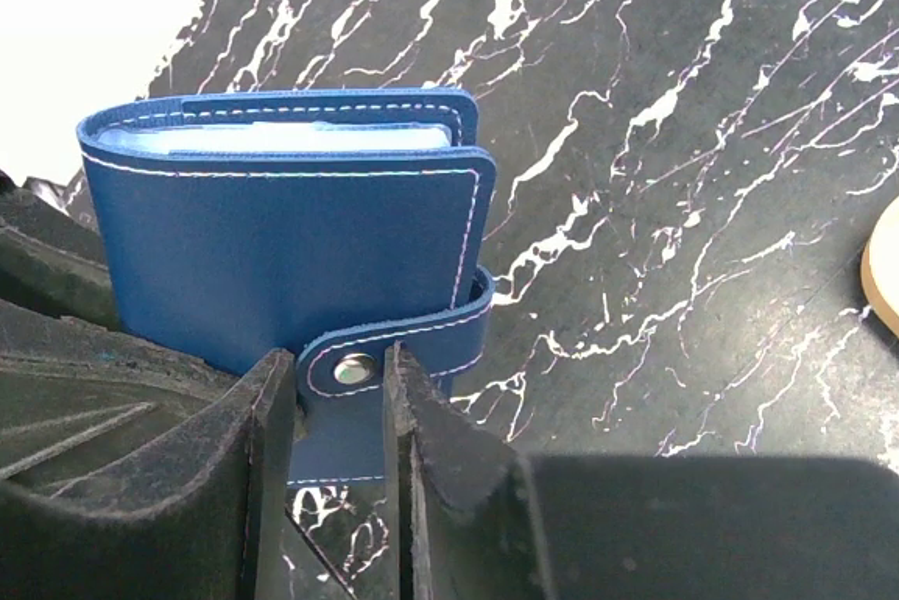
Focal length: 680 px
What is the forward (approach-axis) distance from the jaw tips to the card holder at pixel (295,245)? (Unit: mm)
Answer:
6 mm.
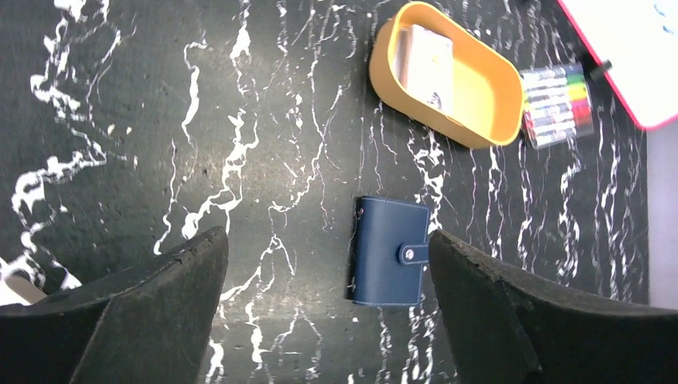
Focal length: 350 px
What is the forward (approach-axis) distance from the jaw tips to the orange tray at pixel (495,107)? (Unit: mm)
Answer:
270 mm.
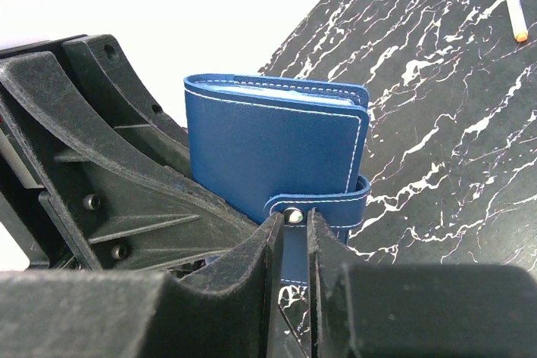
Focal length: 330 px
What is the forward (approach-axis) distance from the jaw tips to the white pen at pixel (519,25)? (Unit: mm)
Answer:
304 mm.
